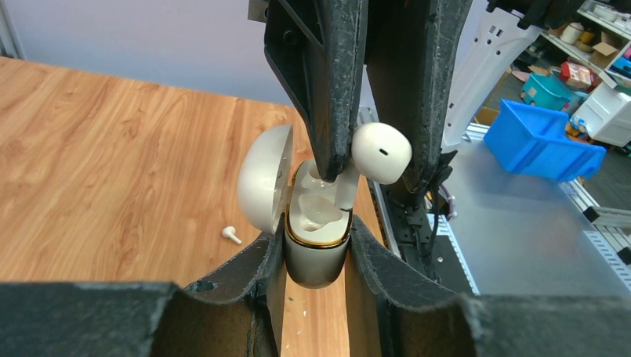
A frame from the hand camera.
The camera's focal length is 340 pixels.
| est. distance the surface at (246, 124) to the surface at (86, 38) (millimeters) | 366 |
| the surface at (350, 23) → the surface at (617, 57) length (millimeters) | 4315 |
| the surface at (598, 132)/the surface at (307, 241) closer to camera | surface at (307, 241) |
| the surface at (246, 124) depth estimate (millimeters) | 684 |
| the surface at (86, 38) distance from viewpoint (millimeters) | 684 |
